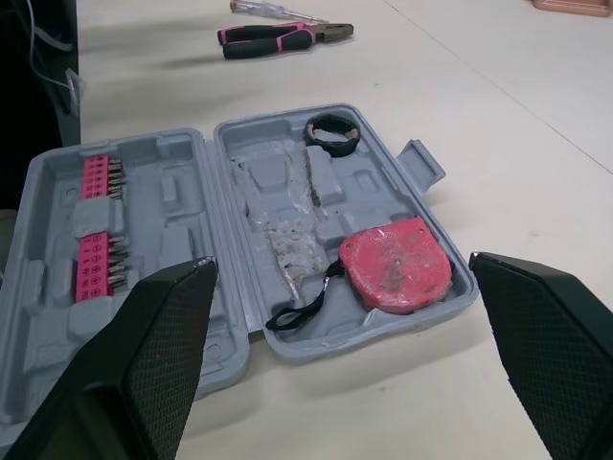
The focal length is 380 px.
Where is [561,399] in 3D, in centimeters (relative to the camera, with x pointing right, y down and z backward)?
(4.6, 3.0, -6.8)

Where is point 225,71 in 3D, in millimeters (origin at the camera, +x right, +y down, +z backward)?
(-86, -167, -392)

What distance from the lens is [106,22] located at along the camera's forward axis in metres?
0.46

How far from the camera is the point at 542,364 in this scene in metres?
0.07

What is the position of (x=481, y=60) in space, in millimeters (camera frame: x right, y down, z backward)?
(200, -196, -431)

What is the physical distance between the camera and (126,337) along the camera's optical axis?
0.06 meters

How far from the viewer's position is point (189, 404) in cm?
7.9

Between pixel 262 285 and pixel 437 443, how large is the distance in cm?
11.5

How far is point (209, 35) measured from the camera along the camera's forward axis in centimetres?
44.4

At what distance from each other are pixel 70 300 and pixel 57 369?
3.7 centimetres

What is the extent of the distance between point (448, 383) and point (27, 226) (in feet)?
0.82

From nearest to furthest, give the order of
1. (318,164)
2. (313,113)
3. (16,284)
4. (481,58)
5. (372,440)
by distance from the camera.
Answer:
(372,440) → (16,284) → (318,164) → (313,113) → (481,58)

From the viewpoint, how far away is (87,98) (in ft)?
1.15

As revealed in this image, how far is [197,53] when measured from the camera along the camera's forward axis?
0.41m

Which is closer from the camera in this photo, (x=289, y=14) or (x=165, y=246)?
(x=165, y=246)

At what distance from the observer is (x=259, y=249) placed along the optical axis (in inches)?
8.79

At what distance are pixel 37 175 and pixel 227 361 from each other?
18.0cm

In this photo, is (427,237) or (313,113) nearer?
(427,237)

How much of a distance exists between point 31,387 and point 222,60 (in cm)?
34.7

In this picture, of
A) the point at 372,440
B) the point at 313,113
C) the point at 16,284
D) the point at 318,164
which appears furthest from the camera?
the point at 313,113

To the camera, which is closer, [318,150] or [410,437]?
[410,437]

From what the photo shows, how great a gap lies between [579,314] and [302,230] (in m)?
0.19

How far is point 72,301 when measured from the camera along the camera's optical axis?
0.20 m
